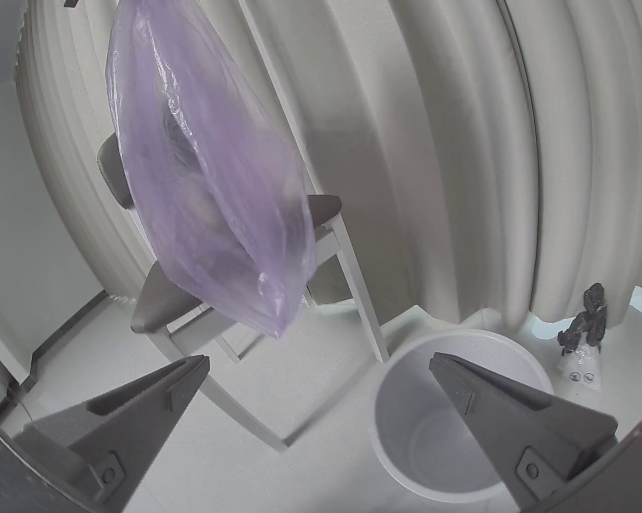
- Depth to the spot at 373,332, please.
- 53.2cm
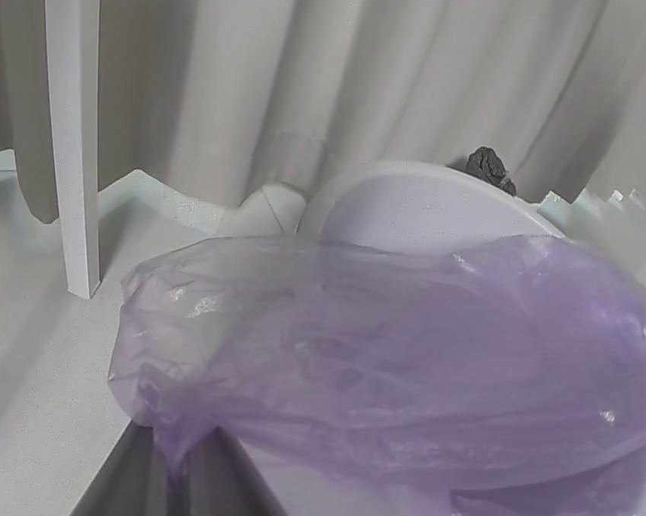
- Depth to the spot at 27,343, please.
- 30.1cm
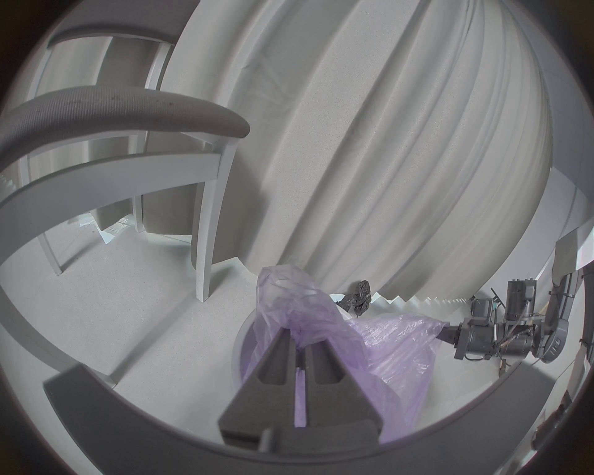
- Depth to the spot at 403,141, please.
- 28.5cm
